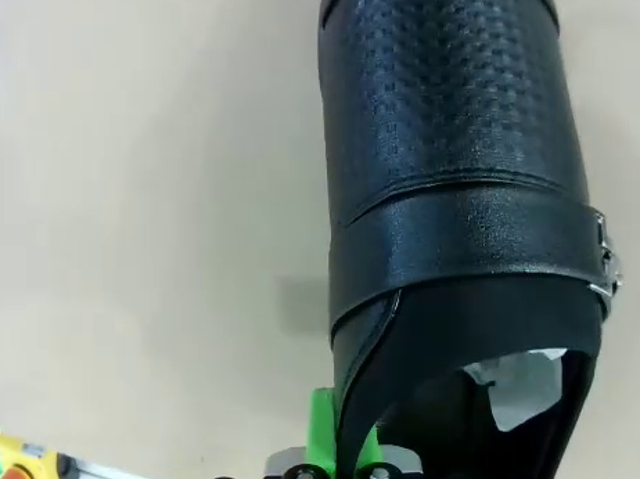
[INFO] deeper of point [162, 224] and point [568, 227]: point [162, 224]
[INFO] deeper of point [305, 151] and the glossy black shoe near [446, 186]: point [305, 151]
[INFO] deeper of point [387, 6] and point [160, 320]: point [160, 320]
